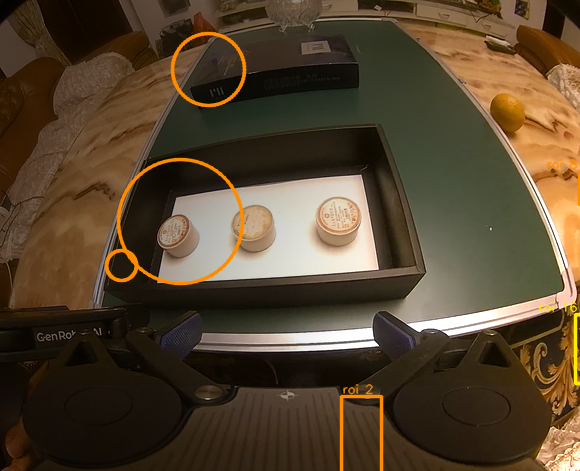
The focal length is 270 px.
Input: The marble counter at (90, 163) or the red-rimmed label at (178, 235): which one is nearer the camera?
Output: the red-rimmed label
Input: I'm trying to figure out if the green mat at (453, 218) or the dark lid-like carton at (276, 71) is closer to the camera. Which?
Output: the green mat
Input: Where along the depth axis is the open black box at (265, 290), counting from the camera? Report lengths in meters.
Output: 0.193 m
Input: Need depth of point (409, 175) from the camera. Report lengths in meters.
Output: 0.276 m
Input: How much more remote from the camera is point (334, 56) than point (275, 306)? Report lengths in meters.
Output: 0.117 m
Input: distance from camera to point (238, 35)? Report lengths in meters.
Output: 0.599 m
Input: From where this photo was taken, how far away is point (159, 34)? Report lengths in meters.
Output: 1.469 m
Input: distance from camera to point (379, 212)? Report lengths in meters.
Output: 0.255 m
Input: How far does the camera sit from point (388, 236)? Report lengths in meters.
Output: 0.235 m
